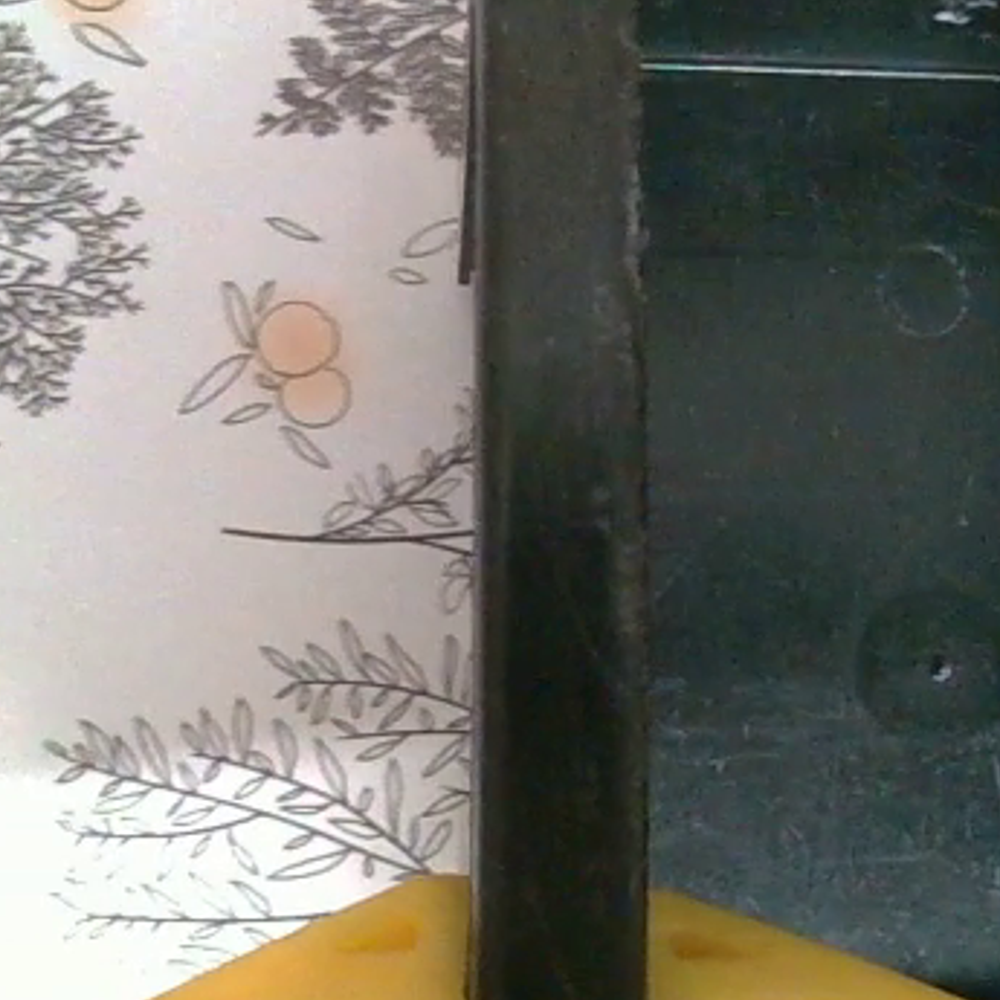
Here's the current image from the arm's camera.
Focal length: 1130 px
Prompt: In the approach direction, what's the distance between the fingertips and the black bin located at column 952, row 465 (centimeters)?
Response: Roughly 6.0 cm

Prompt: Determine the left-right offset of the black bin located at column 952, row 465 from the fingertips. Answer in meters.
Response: 0.051 m to the right

